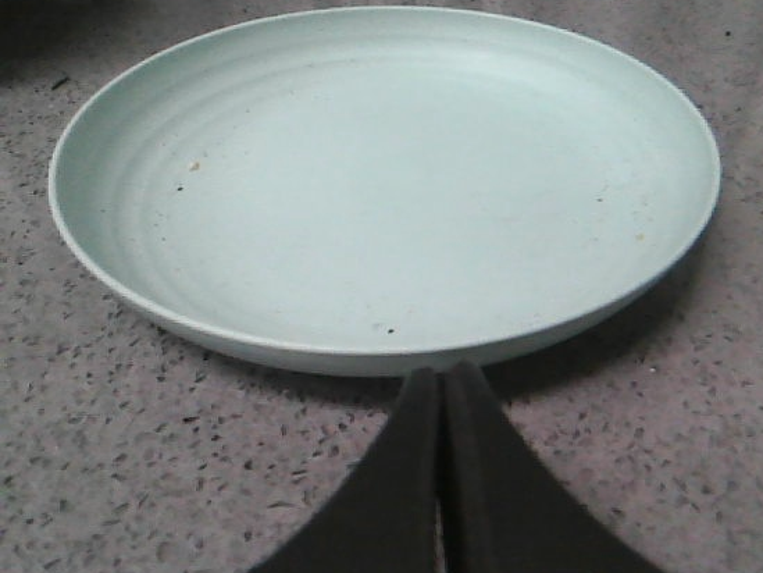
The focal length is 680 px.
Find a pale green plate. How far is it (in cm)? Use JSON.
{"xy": [368, 191], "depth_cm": 23.0}
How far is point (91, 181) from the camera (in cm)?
20.7
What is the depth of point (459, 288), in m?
0.194
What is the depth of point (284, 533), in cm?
13.9
